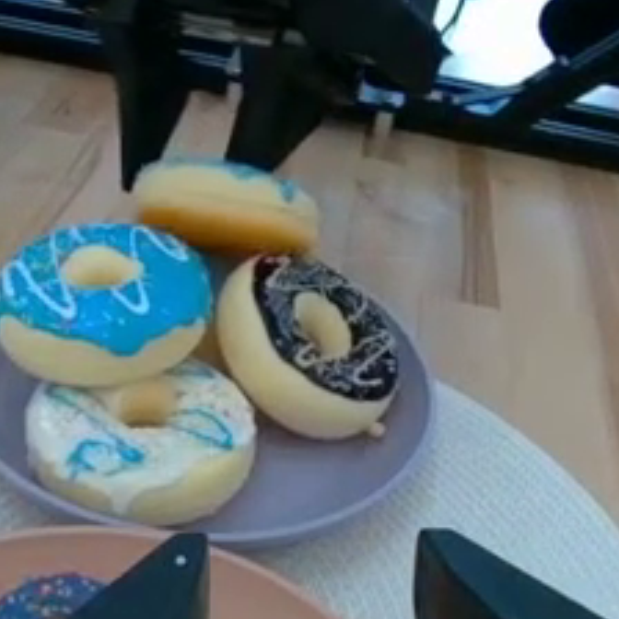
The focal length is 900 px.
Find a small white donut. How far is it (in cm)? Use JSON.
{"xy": [142, 449], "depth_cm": 30.9}
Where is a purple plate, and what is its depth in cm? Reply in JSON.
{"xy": [321, 482], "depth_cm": 35.0}
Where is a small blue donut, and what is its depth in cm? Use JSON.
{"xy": [45, 601], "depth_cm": 27.4}
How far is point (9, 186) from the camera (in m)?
0.508
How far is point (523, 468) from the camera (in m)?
0.380
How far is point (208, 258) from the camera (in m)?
0.373
